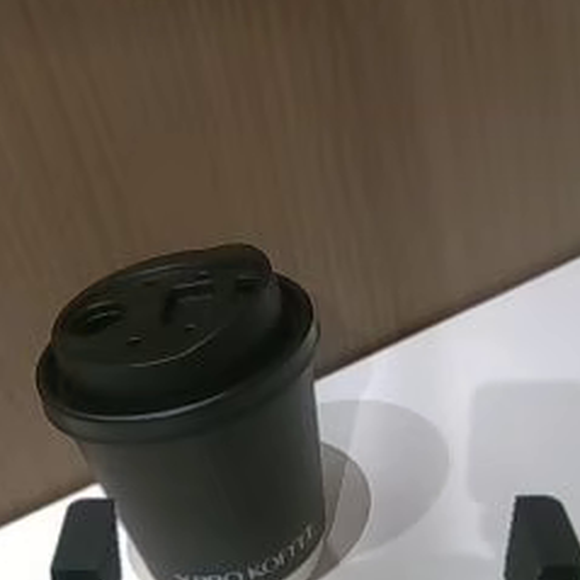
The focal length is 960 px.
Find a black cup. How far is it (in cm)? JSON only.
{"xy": [175, 370], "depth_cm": 26.5}
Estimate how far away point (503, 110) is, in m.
0.430
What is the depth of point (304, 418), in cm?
29.9
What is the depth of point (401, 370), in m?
0.425
